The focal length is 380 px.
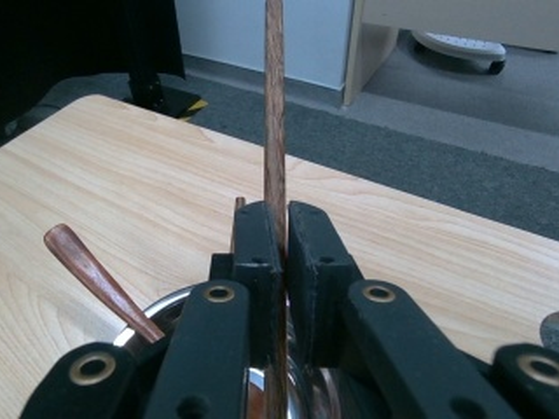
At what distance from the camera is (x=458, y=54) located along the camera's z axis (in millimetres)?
1625

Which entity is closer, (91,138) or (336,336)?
(336,336)

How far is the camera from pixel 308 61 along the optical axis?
57.53 inches

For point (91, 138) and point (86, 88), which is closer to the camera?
point (91, 138)

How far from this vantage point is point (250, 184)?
357 mm

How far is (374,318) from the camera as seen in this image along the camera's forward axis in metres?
0.065

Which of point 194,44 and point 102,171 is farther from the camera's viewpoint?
point 194,44

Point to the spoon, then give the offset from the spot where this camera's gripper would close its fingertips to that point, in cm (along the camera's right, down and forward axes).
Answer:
[95,276], offset (-10.2, 3.1, 9.1)

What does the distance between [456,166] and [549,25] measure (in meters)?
0.429

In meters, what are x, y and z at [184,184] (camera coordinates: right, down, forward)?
(-0.092, -0.024, 0.357)

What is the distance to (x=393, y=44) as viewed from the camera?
1.781 meters

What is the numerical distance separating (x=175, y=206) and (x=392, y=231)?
18.7 centimetres

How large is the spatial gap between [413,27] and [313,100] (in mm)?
441

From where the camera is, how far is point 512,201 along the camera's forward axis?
45.20 inches

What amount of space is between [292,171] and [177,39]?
1.189 meters

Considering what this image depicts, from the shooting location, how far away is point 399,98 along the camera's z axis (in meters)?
1.536

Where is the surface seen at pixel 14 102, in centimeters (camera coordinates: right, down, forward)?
(-91.4, -37.2, 122.5)

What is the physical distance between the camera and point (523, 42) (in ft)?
3.693
